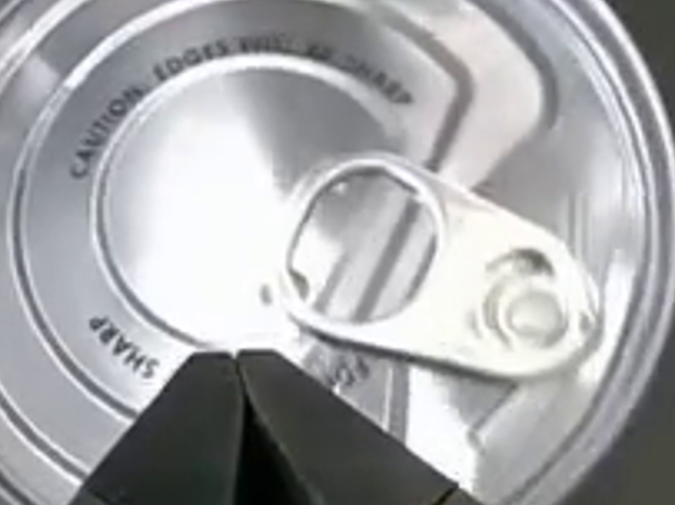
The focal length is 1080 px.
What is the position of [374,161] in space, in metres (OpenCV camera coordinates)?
(0.004, -0.011, 0.131)

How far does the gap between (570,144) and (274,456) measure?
0.222 ft

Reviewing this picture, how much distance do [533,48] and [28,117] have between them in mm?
64

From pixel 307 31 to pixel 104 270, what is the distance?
39 millimetres

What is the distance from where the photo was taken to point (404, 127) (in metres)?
0.134

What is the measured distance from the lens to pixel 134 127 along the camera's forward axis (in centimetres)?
13.5

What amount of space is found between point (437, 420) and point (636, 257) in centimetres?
3.1

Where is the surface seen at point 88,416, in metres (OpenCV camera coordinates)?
(-0.030, 0.019, 0.125)

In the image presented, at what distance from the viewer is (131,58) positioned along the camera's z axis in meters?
0.136

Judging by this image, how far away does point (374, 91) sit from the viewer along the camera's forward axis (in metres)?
0.135

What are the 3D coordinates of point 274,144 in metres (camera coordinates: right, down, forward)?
(-0.008, -0.013, 0.133)

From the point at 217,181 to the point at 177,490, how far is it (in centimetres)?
6.4

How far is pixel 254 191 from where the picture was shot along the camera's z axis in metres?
0.131

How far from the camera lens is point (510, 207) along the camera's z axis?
0.434 feet

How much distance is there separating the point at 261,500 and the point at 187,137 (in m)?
0.058

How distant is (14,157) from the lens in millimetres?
134

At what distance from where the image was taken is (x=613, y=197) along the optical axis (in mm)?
136

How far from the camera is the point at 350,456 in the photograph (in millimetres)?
81
